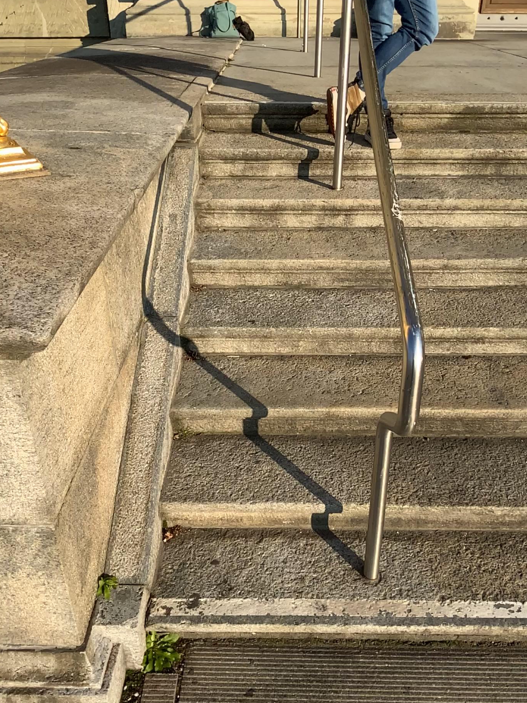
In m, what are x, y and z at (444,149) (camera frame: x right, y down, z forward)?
(0.87, -0.97, 2.93)

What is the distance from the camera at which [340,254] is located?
8.32 feet

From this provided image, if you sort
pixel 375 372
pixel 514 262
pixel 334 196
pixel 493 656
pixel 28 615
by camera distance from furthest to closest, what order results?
pixel 334 196 → pixel 514 262 → pixel 375 372 → pixel 493 656 → pixel 28 615

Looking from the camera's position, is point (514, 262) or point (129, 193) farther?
point (514, 262)

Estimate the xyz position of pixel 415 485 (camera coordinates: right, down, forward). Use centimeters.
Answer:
(47, 42, 191)

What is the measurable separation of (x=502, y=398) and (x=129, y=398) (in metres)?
1.29

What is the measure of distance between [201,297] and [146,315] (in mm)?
341

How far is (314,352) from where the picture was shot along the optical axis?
2252mm

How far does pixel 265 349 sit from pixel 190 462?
1.66 ft

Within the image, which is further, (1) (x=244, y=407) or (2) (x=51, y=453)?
(1) (x=244, y=407)

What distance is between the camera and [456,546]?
74.2 inches

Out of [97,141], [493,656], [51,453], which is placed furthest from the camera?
[97,141]

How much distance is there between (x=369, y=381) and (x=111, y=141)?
1.21 m

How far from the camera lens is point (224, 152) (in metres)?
2.97

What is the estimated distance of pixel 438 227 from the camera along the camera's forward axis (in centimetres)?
257

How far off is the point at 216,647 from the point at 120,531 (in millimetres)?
423

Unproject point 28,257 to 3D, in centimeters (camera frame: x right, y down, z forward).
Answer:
(-46, -18, 119)

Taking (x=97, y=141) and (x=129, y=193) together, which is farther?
(x=97, y=141)

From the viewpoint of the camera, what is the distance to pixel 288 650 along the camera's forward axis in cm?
174

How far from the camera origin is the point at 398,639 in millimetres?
1703

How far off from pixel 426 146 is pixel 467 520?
1.86 m

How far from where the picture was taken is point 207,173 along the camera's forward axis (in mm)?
2815

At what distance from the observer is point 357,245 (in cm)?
259
